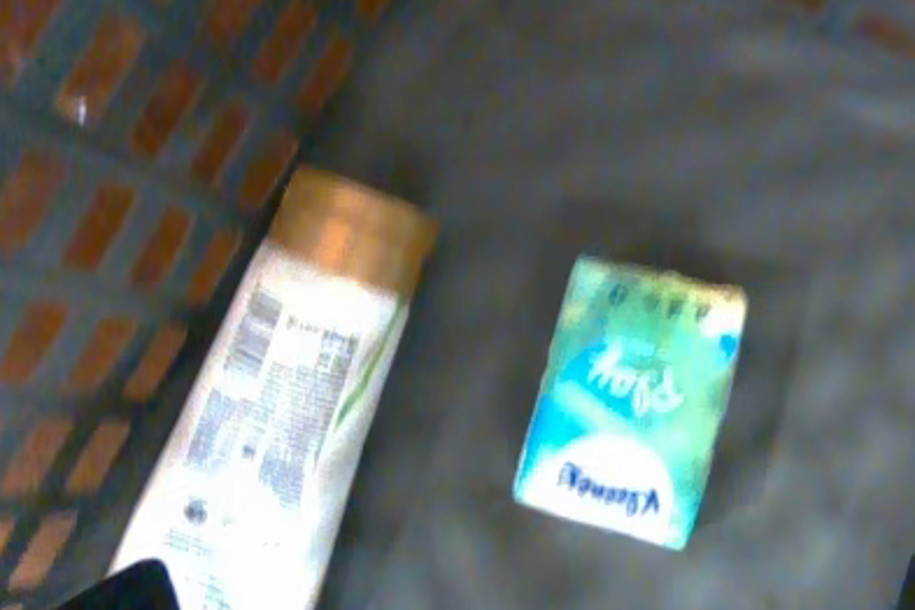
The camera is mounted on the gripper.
Turning the photo upside down by flipping it top to bottom, on which side would the teal pack appear, right or left?
right
If the photo were mistakenly rotated 180 degrees and then flipped top-to-bottom, which side of centre would the white tube be on, right or left?
right
From the wrist camera's view, if the gripper slides right, is it moving toward or away from the white tube?
away from
Stitching this image onto the right end of a panorama, would the teal pack sit nearer the stitch line than the far edge?
no
